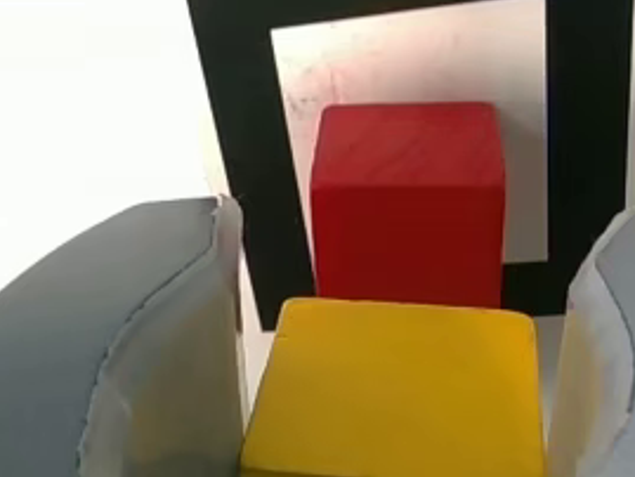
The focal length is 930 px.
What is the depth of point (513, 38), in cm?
20.5
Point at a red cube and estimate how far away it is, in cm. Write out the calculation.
Pixel: (407, 183)
Edge pixels: (312, 204), (503, 204)
Size in pixels = 503 - 312 = 191 px
Actual size ~ 3.9 cm
Depth = focal length * actual size / size in pixels = 930 * 3.9 / 191 = 19.0 cm
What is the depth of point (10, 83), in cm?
23.4
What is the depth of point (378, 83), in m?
0.217
